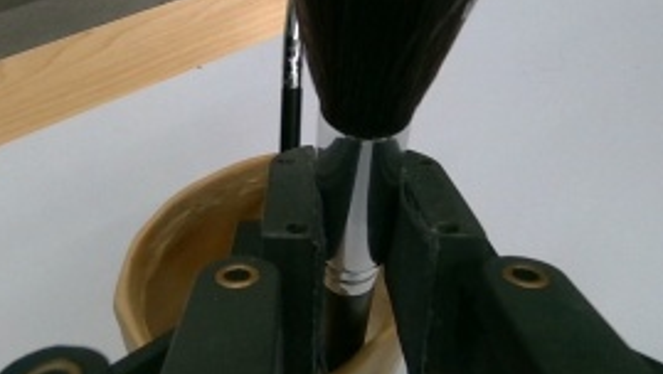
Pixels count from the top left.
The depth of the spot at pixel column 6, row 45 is 48.0 in.
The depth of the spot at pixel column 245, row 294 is 2.7 in.
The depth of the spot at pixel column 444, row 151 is 10.5 in.
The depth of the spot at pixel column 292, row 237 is 3.0 in.
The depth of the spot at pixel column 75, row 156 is 9.6 in.
